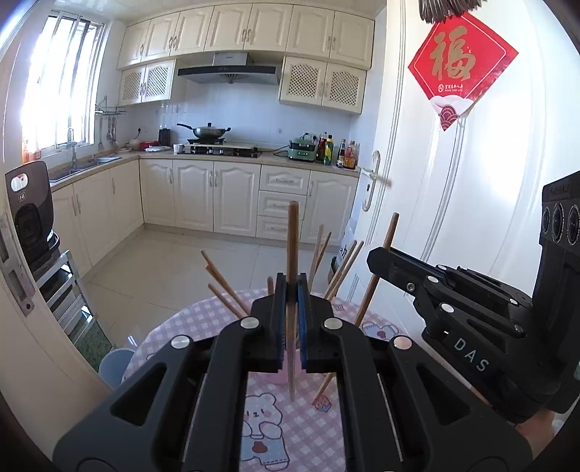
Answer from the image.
Operator: Distance of the spot at (123,119) from the lens? A rough figure will do. Reply in plain English.
Robot: Depth: 180 cm.
Operator: Estimate the camera's range to the spot at (325,198). A rough figure will do. Reply in plain English.
Robot: Maybe 186 cm.
Operator: Camera distance of the spot at (131,124)? A rough figure will do. Reply in plain English.
Robot: About 197 cm.
Operator: Is the spot at (245,113) less than 270 cm out from the lens?
Robot: yes
Operator: I'd like the distance from the camera to the spot at (388,42). A rough figure will do. Reply in plain English.
Robot: The camera is 62 cm from the spot at (388,42).
Operator: how far is it the spot at (364,58) to the spot at (182,268)
A rough figure will do. Reply in plain English.
Robot: roughly 232 cm
Operator: Estimate the real-world distance between the spot at (325,198) and the spot at (123,119). A rough figure will do. Reply in plain English.
Robot: They're about 240 cm apart.
Operator: What's the length of the vector from the spot at (131,124) to the spot at (245,113)? A rough figure will do. Reply in plain English.
Robot: Roughly 144 cm.
